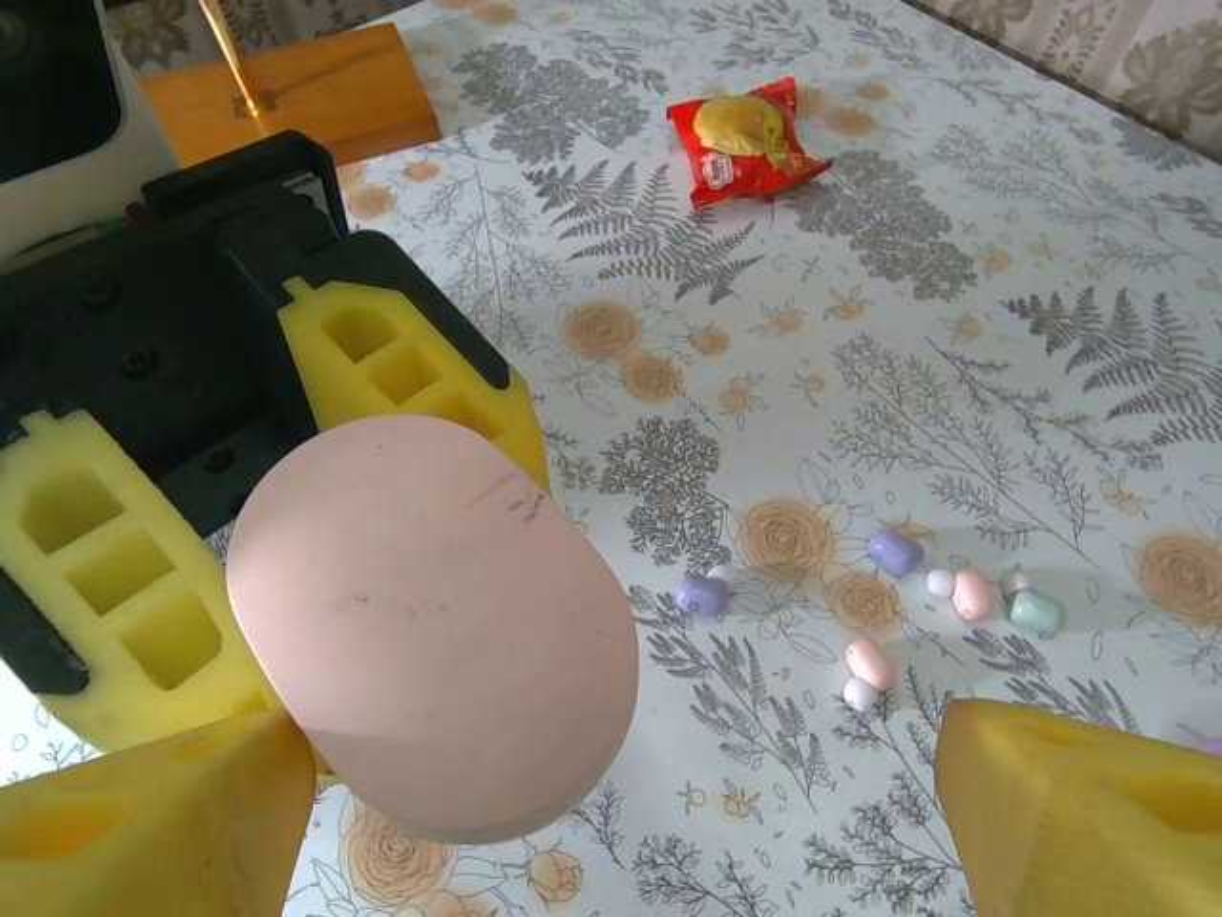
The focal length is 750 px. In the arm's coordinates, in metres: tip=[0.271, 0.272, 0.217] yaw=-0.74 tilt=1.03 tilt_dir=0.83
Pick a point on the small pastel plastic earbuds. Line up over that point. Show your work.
Small pastel plastic earbuds: pixel (869, 661)
Going straight down, the gripper lands at: (626, 742)
Error right in the image ≈ 0.096 m
Error up in the image ≈ 0.070 m
Image right, in the arm's axes = (cos(yaw), sin(yaw)) = (cos(-0.74), sin(-0.74)) = (0.738, -0.674)
Image up, in the arm's axes = (-sin(yaw), cos(yaw)) = (0.674, 0.738)
Move = error right × image right + error up × image up = 0.096 × (0.738, -0.674) + 0.070 × (0.674, 0.738) = (0.118, -0.013) m
Target = tip + move = (0.271, 0.272) + (0.118, -0.013) = (0.389, 0.259) m
Length of the move = √(0.118² + (-0.013)²) = 0.119 m
Lined up to begin with (within 0.02 m)? 0.119 ≥ 0.02, so no
